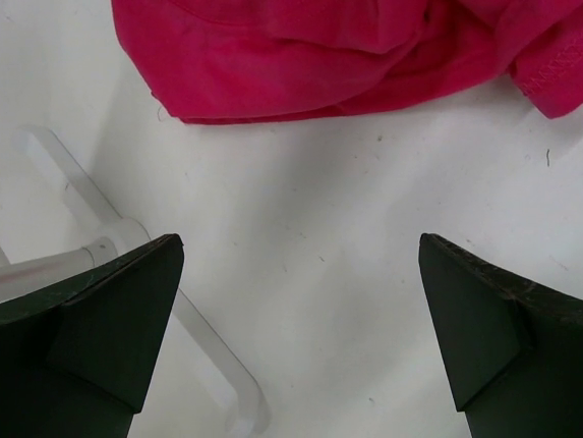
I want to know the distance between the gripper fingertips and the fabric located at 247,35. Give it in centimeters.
12.9 centimeters.
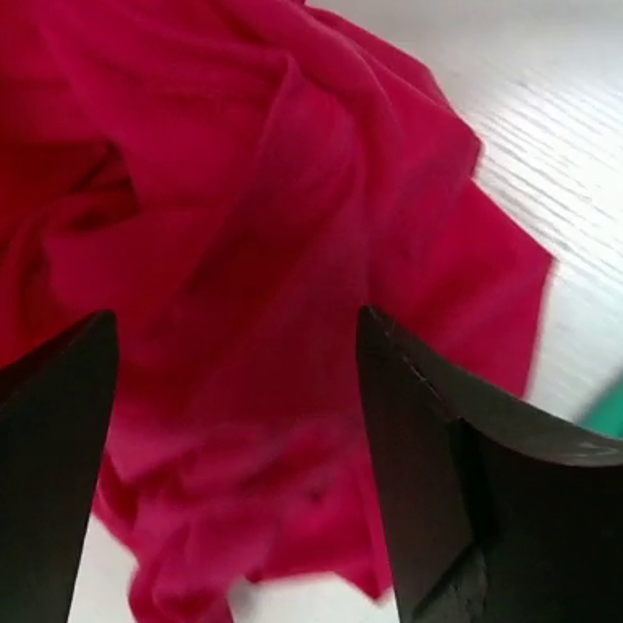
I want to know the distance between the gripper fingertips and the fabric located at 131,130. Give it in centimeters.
6.8 centimeters.
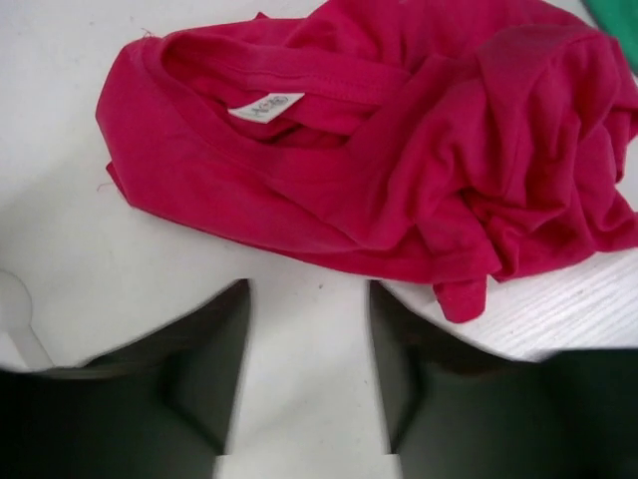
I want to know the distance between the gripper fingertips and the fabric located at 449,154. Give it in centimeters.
9.4 centimeters.
